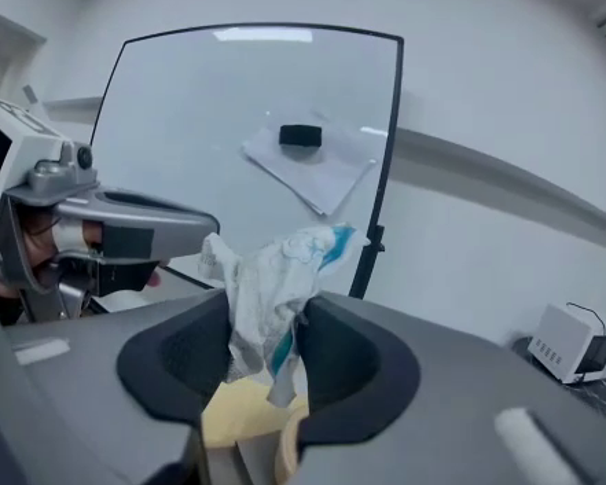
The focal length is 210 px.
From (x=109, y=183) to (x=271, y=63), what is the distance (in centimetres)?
77.9

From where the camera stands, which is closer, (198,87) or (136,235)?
(136,235)

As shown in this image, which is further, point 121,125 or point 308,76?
point 121,125

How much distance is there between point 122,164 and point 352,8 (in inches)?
45.79

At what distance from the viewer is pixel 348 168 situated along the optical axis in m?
0.518

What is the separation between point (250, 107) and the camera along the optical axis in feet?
1.658

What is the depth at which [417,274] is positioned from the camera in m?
0.874

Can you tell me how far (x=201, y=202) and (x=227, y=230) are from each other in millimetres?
121

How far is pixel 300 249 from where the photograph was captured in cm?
10.9

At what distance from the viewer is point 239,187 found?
1.823 feet

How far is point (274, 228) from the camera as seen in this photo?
1.868 feet

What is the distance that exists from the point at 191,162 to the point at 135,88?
0.473 meters

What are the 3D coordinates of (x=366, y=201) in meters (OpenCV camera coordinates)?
(0.168, -0.104, 0.535)

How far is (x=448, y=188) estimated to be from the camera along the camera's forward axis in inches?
31.50

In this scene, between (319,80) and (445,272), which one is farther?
(445,272)

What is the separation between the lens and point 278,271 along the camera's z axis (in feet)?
0.337

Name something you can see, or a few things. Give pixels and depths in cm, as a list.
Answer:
- packet (267, 289): 10.0 cm

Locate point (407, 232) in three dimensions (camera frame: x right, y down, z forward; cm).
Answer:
(43.8, -2.8, 84.7)
